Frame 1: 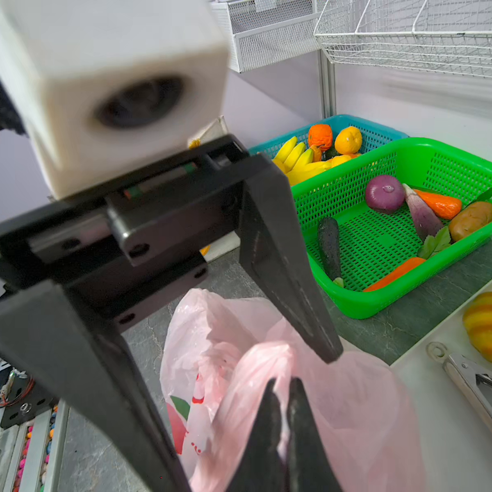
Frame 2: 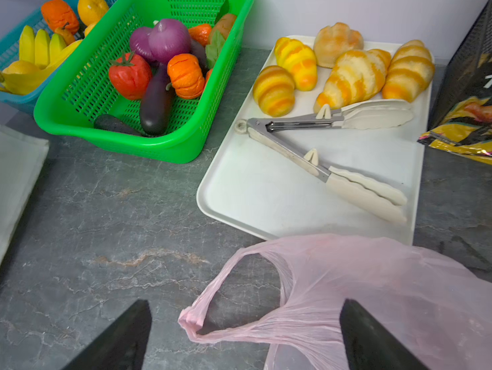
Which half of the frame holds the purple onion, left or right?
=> left
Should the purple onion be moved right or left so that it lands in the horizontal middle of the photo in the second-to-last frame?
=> left
